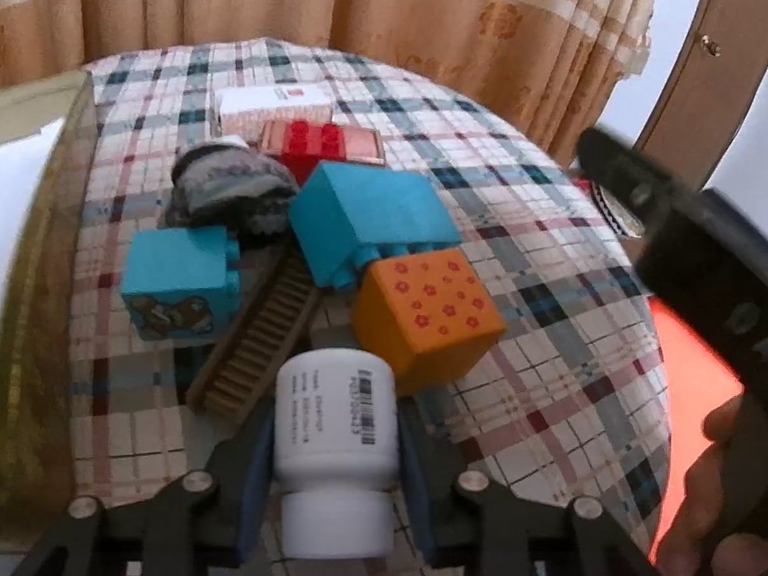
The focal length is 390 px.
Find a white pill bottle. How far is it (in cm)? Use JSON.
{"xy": [333, 384], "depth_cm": 9.9}
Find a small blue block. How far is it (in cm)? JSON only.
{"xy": [181, 282], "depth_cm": 12.5}
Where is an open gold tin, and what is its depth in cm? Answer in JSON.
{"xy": [41, 256], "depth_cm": 11.2}
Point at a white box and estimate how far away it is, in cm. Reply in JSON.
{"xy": [275, 104], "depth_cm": 22.6}
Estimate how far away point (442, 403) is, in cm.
14.3
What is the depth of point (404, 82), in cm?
32.5
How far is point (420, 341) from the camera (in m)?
0.12
